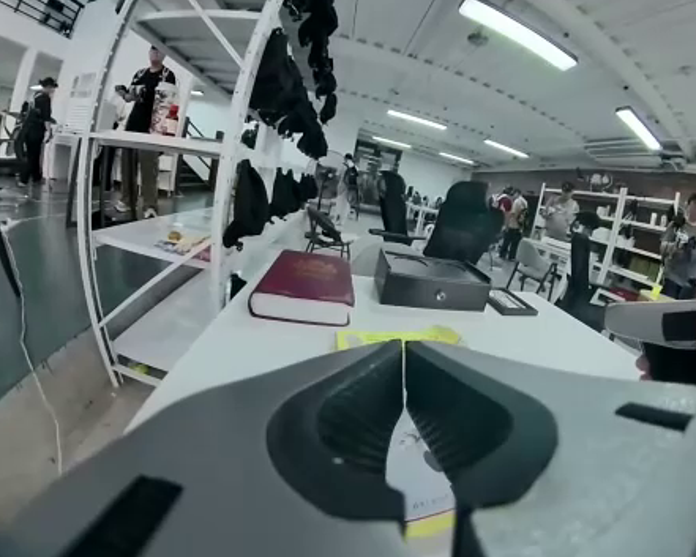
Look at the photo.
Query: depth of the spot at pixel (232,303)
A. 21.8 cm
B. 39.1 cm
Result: B
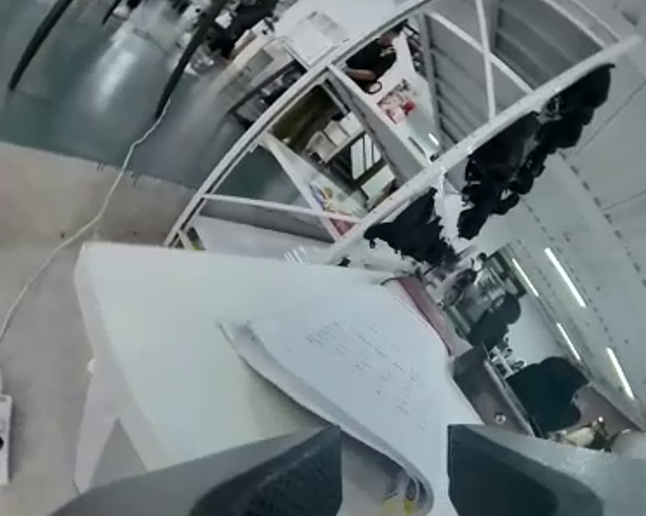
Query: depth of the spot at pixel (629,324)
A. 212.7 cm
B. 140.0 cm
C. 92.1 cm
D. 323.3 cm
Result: A
